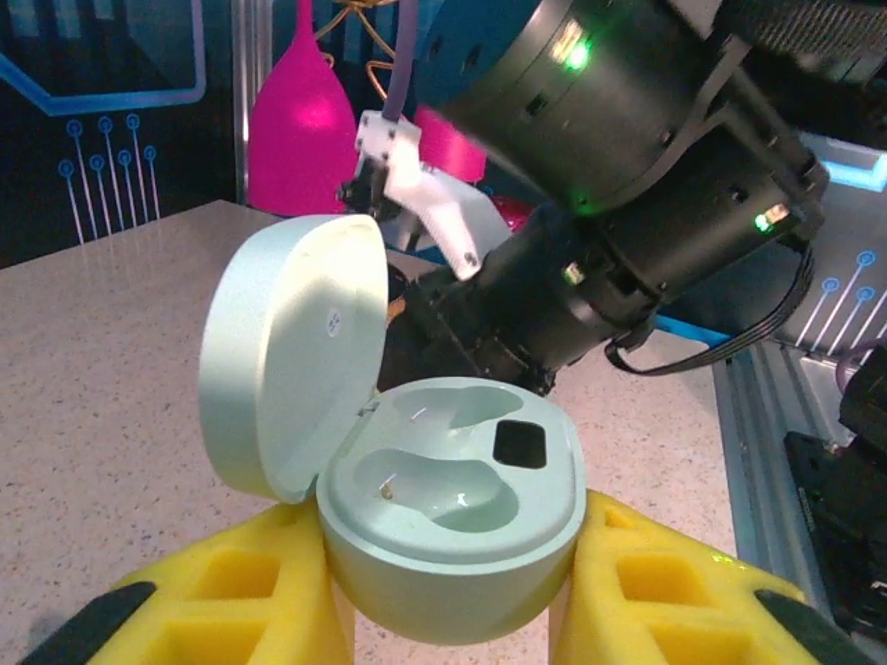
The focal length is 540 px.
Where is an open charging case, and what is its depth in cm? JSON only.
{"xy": [452, 534], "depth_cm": 6.6}
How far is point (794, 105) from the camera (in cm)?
15.7
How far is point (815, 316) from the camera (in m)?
0.636
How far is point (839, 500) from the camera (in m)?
0.384
